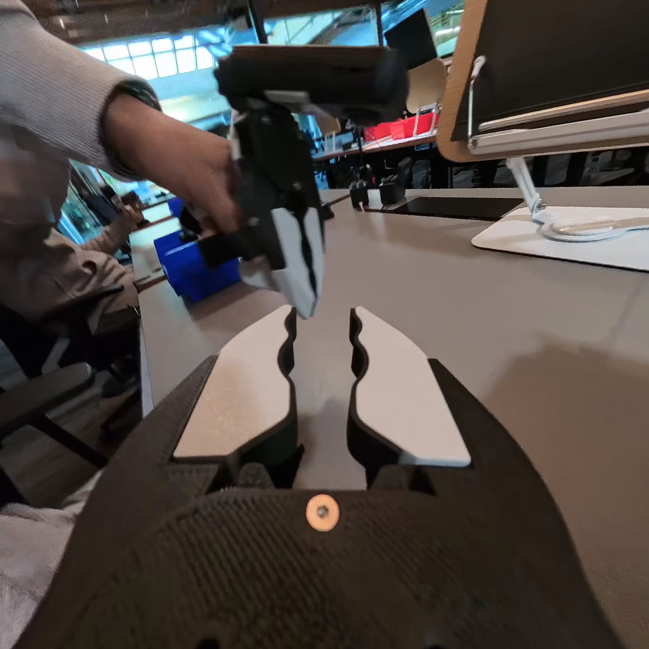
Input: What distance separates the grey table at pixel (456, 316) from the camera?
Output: 30.2cm
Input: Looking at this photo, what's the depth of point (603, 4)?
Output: 23.9cm
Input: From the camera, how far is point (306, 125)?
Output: 436.0cm
